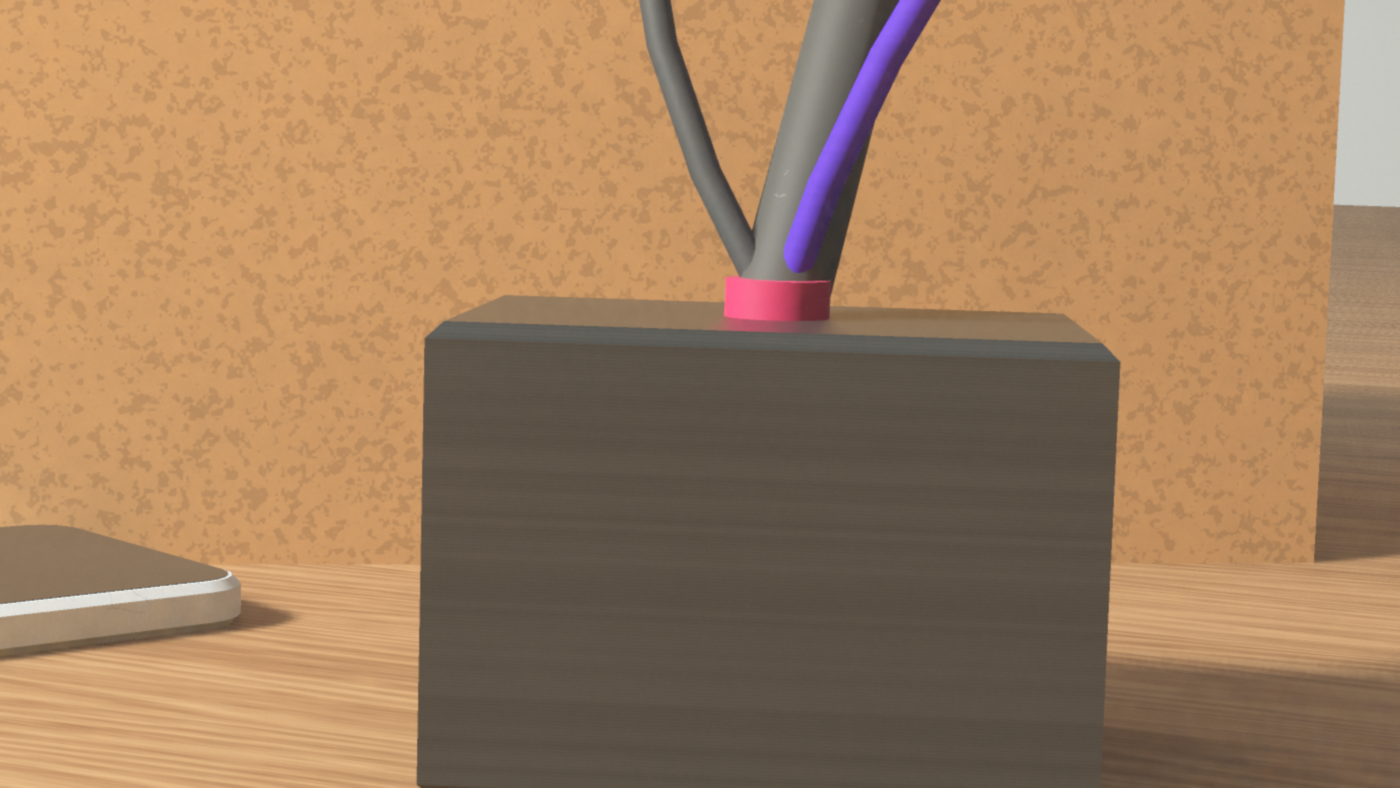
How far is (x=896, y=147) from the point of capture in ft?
1.56

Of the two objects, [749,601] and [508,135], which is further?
[508,135]

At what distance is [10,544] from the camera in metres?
0.43

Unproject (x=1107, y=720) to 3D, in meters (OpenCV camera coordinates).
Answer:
(0.059, 0.048, 0.355)

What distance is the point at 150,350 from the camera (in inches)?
17.89

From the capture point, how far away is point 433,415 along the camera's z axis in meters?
0.30

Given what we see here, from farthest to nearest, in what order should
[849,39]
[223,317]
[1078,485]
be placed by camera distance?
1. [223,317]
2. [849,39]
3. [1078,485]

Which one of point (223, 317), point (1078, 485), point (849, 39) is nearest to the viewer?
point (1078, 485)

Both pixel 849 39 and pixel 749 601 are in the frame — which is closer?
pixel 749 601

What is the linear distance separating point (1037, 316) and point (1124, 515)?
16.3 centimetres

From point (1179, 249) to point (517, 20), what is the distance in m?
0.14

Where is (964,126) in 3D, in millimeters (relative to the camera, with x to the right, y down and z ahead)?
(52, -52, 477)

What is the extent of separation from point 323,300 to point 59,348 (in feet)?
0.16

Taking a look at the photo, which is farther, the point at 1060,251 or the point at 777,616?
the point at 1060,251

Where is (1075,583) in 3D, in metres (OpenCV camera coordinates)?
(0.045, 0.023, 0.294)

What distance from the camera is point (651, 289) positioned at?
470mm

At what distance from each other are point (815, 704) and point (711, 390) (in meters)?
0.04

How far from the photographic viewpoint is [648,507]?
29.6cm

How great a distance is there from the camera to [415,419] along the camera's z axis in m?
0.46

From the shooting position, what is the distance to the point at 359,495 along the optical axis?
46.4 centimetres

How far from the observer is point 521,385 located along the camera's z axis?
0.969ft

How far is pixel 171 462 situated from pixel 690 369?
0.19m

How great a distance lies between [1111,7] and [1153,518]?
0.10m
